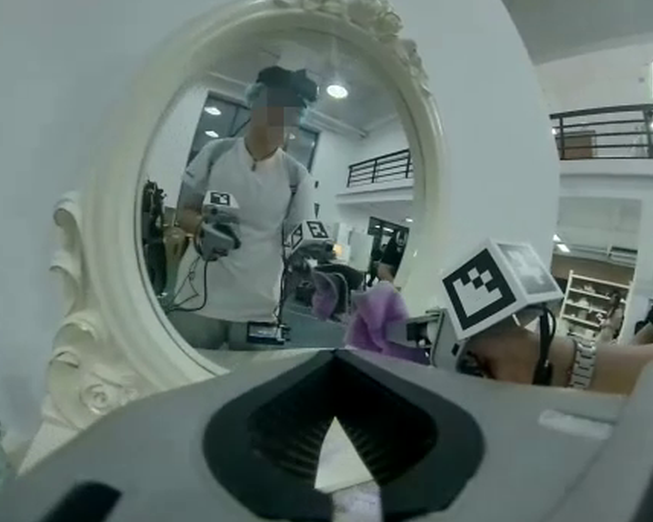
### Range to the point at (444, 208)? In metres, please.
0.417 m

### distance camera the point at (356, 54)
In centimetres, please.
30.3 cm

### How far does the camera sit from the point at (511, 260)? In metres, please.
0.159 m

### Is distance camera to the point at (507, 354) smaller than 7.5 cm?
No

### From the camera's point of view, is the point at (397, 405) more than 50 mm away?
Yes

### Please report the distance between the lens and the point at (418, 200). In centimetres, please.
42.6 cm

